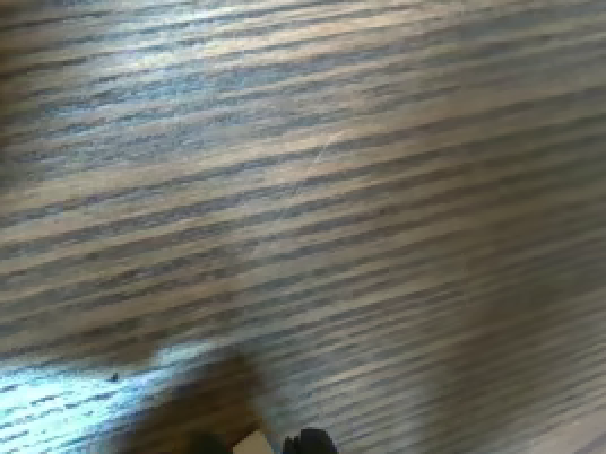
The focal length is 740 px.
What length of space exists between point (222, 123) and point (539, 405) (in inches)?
3.69

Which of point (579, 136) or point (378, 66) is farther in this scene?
point (579, 136)

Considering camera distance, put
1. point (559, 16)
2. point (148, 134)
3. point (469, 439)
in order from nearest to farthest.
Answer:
point (148, 134) < point (559, 16) < point (469, 439)

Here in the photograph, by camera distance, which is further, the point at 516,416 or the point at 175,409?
the point at 516,416

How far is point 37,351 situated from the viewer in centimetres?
9.6

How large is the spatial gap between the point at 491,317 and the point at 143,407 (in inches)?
2.49

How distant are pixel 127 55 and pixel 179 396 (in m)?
0.05

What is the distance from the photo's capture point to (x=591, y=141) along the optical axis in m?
0.13

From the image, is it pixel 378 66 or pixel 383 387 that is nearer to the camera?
pixel 378 66

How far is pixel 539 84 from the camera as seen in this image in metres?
0.12

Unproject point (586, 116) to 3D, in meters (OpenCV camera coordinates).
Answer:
(0.046, -0.018, 0.123)

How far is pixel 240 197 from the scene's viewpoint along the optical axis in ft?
0.33

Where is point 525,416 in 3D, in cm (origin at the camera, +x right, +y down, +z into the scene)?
(4.4, 3.8, 15.0)

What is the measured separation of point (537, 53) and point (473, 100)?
0.01m

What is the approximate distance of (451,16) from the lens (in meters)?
0.10

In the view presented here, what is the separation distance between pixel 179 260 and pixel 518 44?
59 millimetres

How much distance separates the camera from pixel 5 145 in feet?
0.27

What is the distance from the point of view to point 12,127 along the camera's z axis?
8.3 centimetres

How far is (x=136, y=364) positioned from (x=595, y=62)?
8.5cm

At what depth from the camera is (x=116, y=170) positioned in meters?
0.09

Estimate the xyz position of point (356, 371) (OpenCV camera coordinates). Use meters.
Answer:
(0.009, 0.024, 0.124)

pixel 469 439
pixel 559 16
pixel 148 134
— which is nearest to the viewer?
pixel 148 134

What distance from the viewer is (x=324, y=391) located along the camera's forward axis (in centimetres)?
12.3
